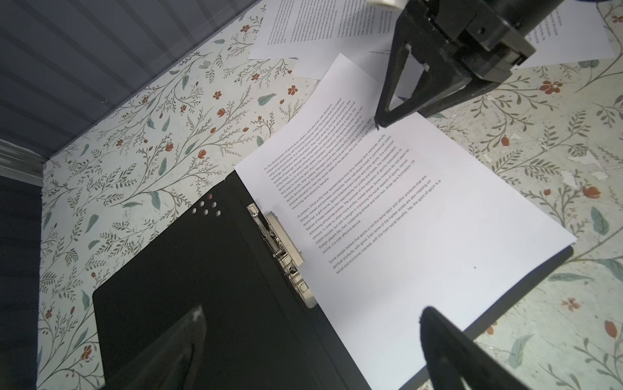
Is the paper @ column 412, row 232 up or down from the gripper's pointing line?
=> You'd move down.
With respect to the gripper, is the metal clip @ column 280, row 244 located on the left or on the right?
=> I'm going with left.
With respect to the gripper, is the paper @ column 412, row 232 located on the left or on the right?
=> I'm going with right.
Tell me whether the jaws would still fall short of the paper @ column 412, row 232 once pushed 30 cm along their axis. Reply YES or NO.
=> NO
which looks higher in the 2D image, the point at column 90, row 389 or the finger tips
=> In the 2D image, the finger tips appear higher than the point at column 90, row 389.
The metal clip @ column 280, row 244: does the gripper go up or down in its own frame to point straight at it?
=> The gripper should go down.
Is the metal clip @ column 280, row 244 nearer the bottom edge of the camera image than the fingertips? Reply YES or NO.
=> NO.
